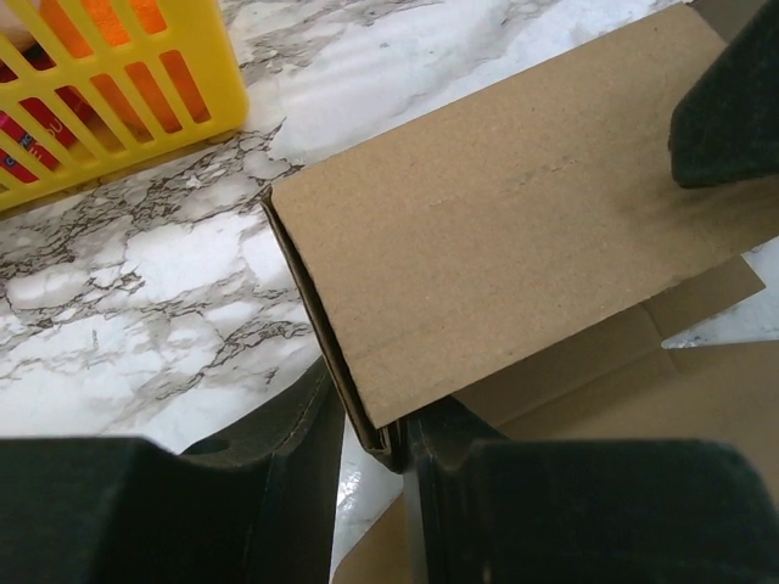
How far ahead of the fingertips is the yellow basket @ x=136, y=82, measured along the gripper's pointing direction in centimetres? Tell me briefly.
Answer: About 11.4 centimeters, forward only.
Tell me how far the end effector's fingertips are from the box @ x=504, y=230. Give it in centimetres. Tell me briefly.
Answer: The gap is 7.2 centimeters.
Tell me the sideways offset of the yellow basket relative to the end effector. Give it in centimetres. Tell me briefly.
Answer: From here, 10.0 centimeters to the left.
